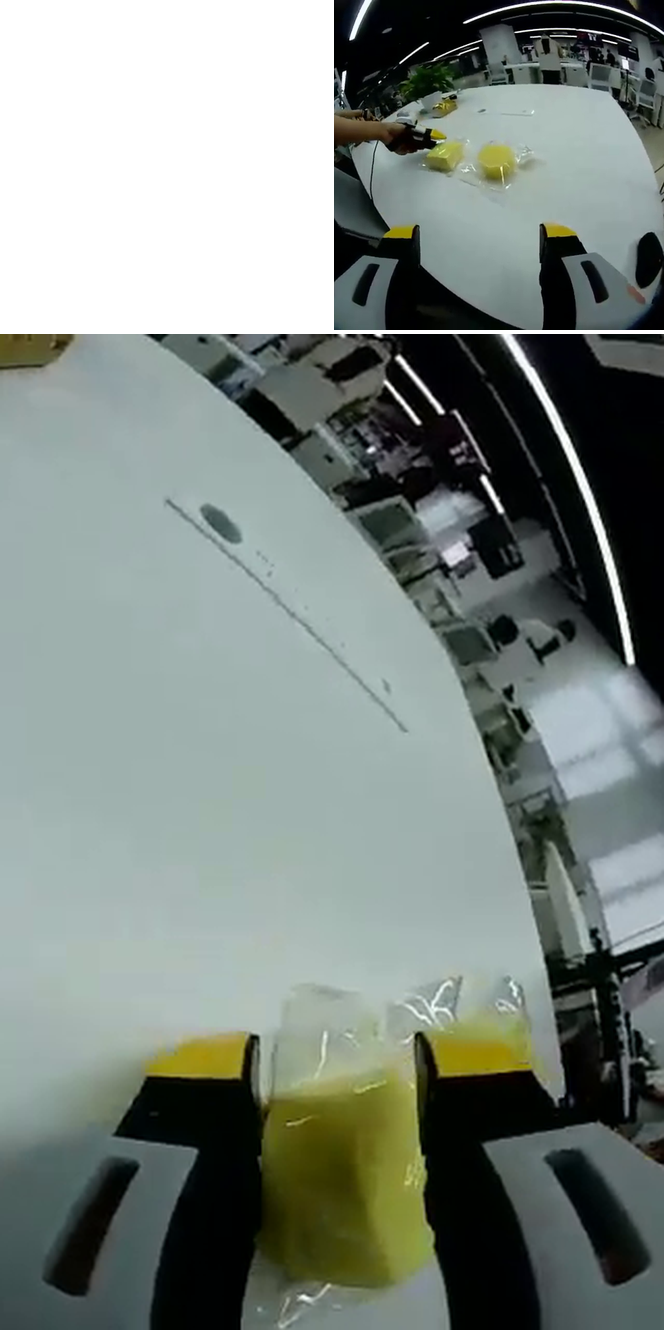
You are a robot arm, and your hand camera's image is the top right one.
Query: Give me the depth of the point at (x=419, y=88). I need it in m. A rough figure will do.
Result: Around 0.71 metres
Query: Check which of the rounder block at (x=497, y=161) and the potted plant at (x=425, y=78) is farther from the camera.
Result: The potted plant
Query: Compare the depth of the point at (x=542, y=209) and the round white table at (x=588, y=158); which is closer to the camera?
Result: The point at (x=542, y=209)
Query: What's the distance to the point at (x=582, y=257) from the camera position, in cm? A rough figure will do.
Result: Around 6 centimetres
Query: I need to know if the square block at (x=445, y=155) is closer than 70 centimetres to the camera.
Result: Yes
